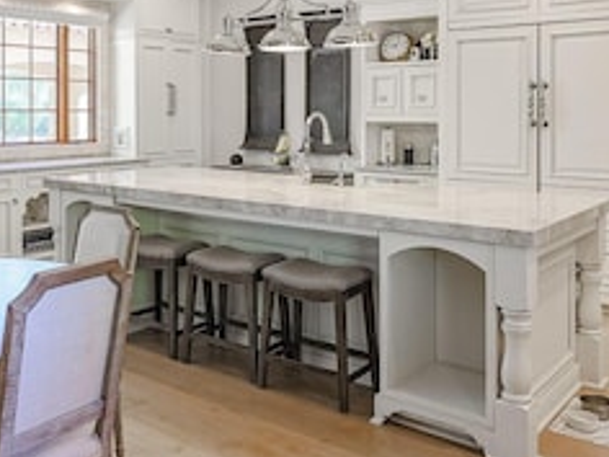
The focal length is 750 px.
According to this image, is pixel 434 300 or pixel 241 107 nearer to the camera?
pixel 434 300

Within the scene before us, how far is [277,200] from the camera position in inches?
134

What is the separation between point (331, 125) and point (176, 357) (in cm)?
312

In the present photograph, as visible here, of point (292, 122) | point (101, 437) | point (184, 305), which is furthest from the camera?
point (292, 122)

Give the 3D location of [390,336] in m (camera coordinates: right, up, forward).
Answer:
(0.34, -0.42, 3.22)

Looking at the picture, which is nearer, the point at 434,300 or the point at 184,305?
the point at 434,300

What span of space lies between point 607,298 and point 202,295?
2.50 metres

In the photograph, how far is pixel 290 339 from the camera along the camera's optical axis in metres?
3.93

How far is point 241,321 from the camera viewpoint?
13.9 ft

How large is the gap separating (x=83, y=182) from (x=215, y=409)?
1504 millimetres

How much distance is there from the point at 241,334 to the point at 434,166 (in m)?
2.50

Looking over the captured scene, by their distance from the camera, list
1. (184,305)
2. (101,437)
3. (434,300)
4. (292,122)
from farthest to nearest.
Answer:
(292,122)
(184,305)
(434,300)
(101,437)

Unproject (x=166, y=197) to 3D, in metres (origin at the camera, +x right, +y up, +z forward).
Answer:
(-0.70, 0.16, 3.69)

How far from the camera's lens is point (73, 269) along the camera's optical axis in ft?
5.96

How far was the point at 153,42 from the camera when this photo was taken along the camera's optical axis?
6.66 m

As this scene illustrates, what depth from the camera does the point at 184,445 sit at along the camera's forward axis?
3.04 metres

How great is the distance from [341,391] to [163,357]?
3.70ft

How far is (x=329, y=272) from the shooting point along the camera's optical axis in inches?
133

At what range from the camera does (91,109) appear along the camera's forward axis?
22.3ft

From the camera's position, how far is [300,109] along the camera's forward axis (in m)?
6.71

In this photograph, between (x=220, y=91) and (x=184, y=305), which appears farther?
(x=220, y=91)

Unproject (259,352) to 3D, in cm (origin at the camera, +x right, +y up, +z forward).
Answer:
(-23, -55, 359)

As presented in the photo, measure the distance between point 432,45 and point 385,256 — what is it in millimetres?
3253
